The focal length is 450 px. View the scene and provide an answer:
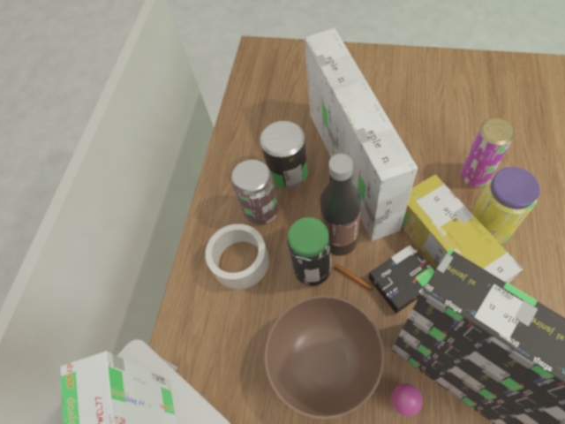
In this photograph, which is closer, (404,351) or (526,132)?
(404,351)

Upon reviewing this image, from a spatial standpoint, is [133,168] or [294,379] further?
[133,168]

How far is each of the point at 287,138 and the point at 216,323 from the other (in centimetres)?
32.0

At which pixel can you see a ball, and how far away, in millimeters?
[407,399], 604 millimeters

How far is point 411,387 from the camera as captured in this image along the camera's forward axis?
617mm

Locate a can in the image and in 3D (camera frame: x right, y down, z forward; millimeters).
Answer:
(486,151), at (325, -96, 700)

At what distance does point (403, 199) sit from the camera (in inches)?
26.22

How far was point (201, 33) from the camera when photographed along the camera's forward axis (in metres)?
2.228

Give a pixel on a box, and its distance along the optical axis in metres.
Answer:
(358,133), 0.635 metres

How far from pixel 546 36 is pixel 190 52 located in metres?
1.652

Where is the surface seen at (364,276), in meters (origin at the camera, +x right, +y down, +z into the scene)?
(0.135, 0.105, 0.738)

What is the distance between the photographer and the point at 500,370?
44.9cm

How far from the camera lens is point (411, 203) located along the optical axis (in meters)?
0.703

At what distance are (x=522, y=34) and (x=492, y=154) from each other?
169.7 centimetres

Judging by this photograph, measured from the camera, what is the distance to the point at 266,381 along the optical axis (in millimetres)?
678

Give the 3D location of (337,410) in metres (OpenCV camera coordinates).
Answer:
(0.075, 0.270, 0.612)

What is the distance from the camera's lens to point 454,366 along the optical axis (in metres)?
0.537

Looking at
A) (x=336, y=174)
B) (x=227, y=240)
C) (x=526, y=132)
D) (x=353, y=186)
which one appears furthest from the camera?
(x=526, y=132)

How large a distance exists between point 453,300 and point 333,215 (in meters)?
0.250

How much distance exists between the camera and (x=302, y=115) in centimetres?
91.2
